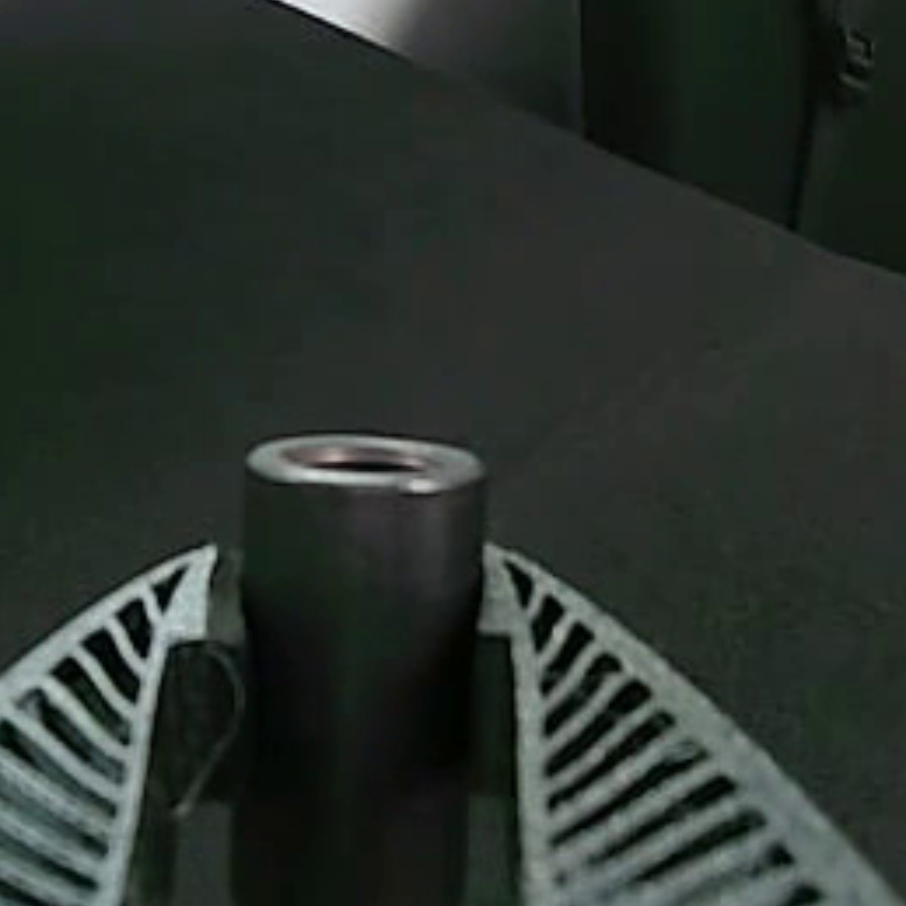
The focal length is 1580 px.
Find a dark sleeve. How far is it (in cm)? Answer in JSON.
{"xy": [355, 701], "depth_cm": 12.8}
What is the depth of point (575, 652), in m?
0.12
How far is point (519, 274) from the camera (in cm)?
45.9
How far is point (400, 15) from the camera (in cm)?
85.2
